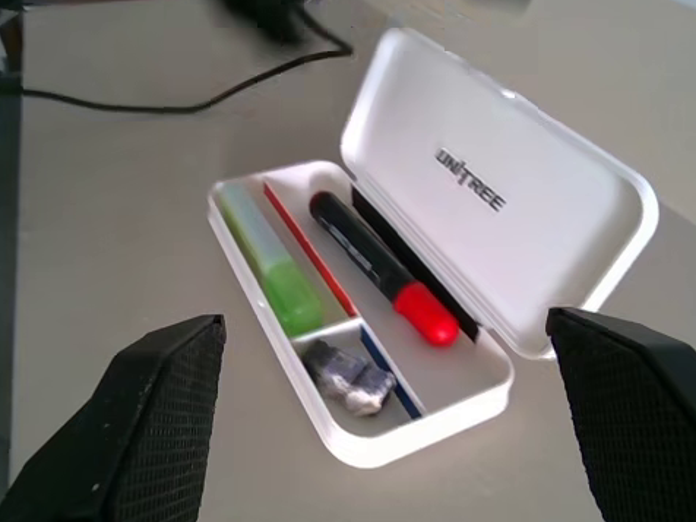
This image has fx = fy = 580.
Camera-to-red marker @ x=380, y=272 range?
1. 0.038 m
2. 0.151 m
3. 0.300 m
4. 0.076 m
3

Camera distance of the point at x=303, y=247?
1. 0.325 m
2. 0.180 m
3. 1.065 m
4. 0.588 m
1

How far away from the viewer does the point at x=443, y=294 sit?
1. 0.455 m
2. 0.287 m
2

Taking depth into account, what's the distance between the red marker @ x=380, y=272 and the point at x=443, y=294?
1. 0.035 m
2. 0.069 m
1

The point at x=114, y=465 from the point at x=183, y=363, distance?
1. 0.002 m
2. 0.023 m
3. 0.011 m
4. 0.005 m
2

Say the depth of the point at x=304, y=452.
1. 0.234 m
2. 0.490 m
3. 0.112 m
1

